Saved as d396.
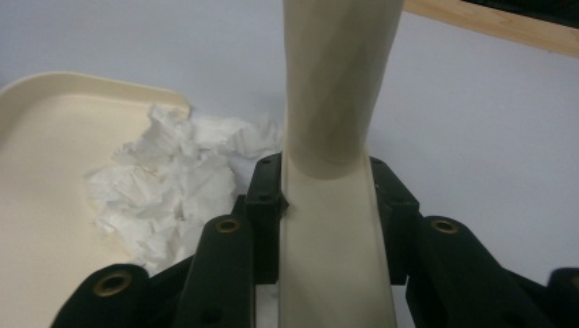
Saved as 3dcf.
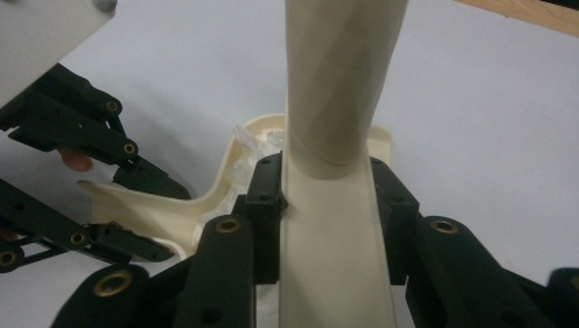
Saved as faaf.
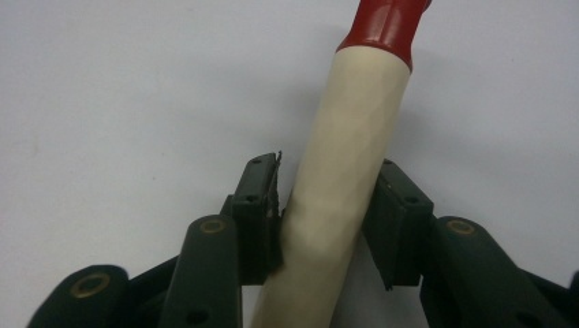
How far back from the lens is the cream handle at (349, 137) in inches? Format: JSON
{"estimate_in": 3.0}

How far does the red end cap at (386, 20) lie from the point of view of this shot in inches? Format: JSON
{"estimate_in": 3.0}

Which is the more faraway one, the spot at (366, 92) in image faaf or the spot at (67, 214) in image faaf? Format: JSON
{"estimate": "spot at (67, 214) in image faaf"}

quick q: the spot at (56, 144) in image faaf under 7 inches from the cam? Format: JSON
{"estimate": true}

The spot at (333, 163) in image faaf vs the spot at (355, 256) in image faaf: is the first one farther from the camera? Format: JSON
{"estimate": false}

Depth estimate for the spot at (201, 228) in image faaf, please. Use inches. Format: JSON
{"estimate_in": 2.7}

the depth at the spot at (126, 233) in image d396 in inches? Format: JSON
{"estimate_in": 6.4}

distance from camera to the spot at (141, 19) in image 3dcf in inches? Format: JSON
{"estimate_in": 11.9}

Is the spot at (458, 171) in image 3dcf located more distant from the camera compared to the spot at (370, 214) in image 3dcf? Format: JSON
{"estimate": true}

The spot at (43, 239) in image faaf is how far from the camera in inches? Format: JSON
{"estimate_in": 4.6}

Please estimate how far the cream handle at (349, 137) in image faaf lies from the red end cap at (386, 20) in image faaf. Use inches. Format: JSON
{"estimate_in": 1.2}

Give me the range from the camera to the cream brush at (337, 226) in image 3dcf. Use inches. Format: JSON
{"estimate_in": 3.1}

